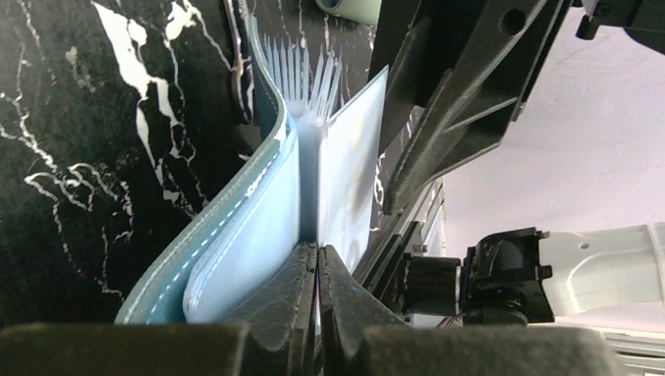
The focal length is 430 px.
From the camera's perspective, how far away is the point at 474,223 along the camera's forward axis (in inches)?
28.04

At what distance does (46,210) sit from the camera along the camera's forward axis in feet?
0.385

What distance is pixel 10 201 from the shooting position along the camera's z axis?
0.109 m

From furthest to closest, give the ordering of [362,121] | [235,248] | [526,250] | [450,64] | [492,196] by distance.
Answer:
1. [492,196]
2. [526,250]
3. [450,64]
4. [362,121]
5. [235,248]

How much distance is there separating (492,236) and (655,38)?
238 millimetres

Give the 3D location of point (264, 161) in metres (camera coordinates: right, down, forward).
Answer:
(-0.018, -0.007, 0.111)

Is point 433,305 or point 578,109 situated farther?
point 578,109

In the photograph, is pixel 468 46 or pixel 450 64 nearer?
pixel 468 46

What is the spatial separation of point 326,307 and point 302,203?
47 millimetres

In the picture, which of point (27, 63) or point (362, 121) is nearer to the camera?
point (27, 63)

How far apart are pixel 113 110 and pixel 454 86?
0.392 ft

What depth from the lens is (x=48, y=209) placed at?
0.118 m

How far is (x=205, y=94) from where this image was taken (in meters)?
0.183

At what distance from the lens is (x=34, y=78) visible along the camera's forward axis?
0.116 meters

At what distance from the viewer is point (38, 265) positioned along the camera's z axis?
4.52 inches

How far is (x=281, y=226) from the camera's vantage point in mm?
120

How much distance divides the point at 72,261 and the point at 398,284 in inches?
13.77

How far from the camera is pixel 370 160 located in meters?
0.176

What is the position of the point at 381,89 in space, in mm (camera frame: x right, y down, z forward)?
(19, -38, 165)

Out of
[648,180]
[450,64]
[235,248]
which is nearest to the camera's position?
[235,248]

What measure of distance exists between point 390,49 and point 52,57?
11.6cm

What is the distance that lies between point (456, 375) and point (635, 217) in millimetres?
716

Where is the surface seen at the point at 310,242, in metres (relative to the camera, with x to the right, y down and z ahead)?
(-0.007, 0.018, 0.139)
